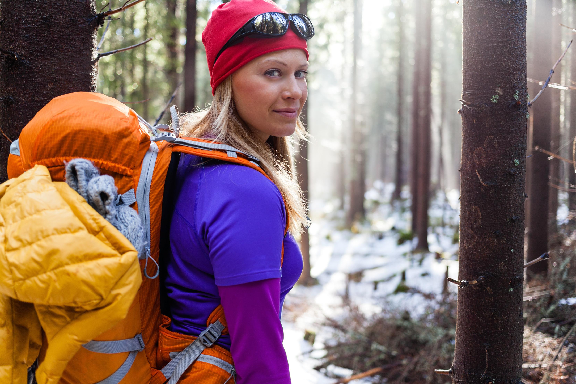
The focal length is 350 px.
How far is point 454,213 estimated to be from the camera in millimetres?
15984

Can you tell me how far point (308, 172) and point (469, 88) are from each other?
9.06 m

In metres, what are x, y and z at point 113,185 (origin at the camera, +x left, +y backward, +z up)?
(0.59, -1.20, 0.02)

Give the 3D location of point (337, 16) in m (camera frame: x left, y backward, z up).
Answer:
(-2.36, -16.78, 8.32)

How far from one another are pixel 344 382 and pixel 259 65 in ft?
14.1

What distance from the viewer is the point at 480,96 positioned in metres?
1.99

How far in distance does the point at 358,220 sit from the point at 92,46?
18.0 m

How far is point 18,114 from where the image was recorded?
1893 mm

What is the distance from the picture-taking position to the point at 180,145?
148cm

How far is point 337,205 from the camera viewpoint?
3011 centimetres

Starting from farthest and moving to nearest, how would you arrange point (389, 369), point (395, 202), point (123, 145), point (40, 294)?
point (395, 202) > point (389, 369) > point (123, 145) > point (40, 294)

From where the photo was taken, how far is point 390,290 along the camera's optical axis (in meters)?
8.93

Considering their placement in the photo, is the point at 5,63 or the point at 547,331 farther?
the point at 547,331

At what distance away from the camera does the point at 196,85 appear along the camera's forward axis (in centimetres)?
1562

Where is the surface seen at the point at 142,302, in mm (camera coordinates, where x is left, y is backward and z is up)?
(587, -1428, -445)

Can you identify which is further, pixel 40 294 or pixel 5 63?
pixel 5 63

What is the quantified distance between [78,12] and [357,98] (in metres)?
17.4

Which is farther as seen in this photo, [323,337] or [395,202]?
[395,202]

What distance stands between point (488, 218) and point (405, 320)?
4.24 m

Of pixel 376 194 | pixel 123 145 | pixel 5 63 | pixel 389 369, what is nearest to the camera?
pixel 123 145

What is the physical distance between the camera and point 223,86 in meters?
1.82

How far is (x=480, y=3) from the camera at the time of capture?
6.46ft

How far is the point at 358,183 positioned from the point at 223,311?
1835 cm
